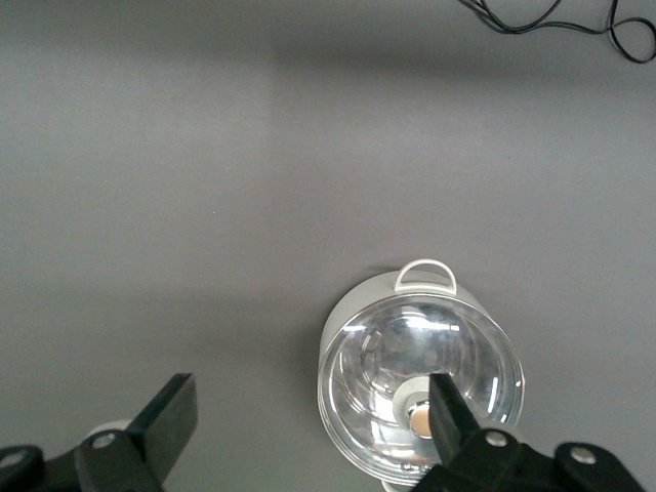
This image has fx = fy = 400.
**Question:** camera to point (582,437) distance pls
**Answer:** 60.6 cm

**Question:** Please tell me the depth of point (507,349) as seen from the camera.
**Answer:** 44.8 cm

**Question:** How far away does point (275,467) sit from the point where this was shot?
**Answer:** 63.0 cm

**Question:** From where this photo was taken, how far away is point (51,160)?
**Answer:** 56.9 cm

**Question:** Quick check: how far is point (275,467) from point (51,160)?
**Answer:** 57.7 cm

**Question:** I'm checking: point (409,198) further than 120 cm from the camera? True or false?
**Answer:** false

**Question:** At what distance from the camera does point (445,46) appear?
**Answer:** 53.3 cm

**Question:** Measure the straight-line distance from point (409,198) to point (445,46).
**Answer:** 20.9 cm

